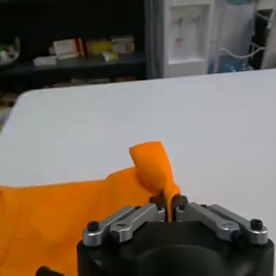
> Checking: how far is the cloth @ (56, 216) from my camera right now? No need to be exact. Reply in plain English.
The picture puts the cloth @ (56, 216) at a depth of 0.3 m.
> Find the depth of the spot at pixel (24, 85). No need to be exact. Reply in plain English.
The camera is separated from the spot at pixel (24, 85) by 1.9 m.
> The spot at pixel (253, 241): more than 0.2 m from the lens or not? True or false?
False
